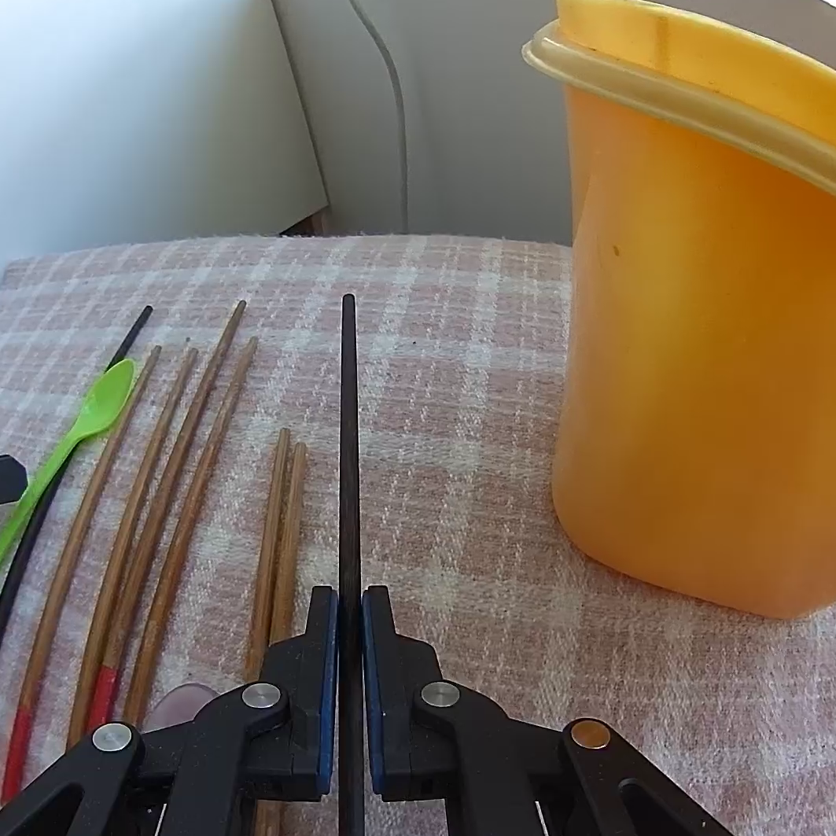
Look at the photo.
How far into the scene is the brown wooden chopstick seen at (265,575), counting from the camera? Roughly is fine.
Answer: 15 centimeters
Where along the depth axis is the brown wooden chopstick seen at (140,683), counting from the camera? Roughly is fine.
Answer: 14 centimeters
